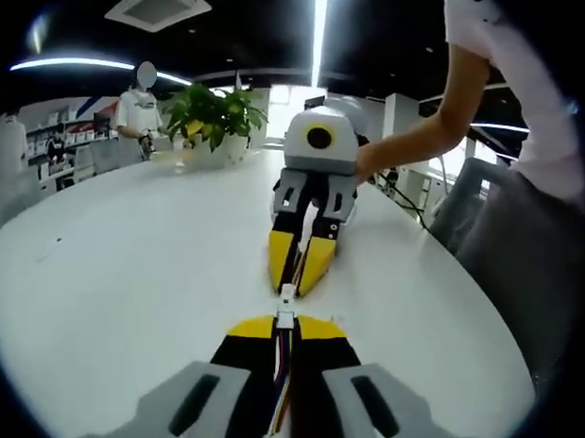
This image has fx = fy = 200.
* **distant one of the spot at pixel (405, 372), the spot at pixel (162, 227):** spot at pixel (162, 227)
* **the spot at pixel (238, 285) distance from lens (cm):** 15.2
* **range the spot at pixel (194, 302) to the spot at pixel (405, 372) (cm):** 15.4
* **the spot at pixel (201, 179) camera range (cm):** 49.3
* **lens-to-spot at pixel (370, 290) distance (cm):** 15.8
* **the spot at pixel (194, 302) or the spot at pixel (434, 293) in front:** spot at pixel (194, 302)
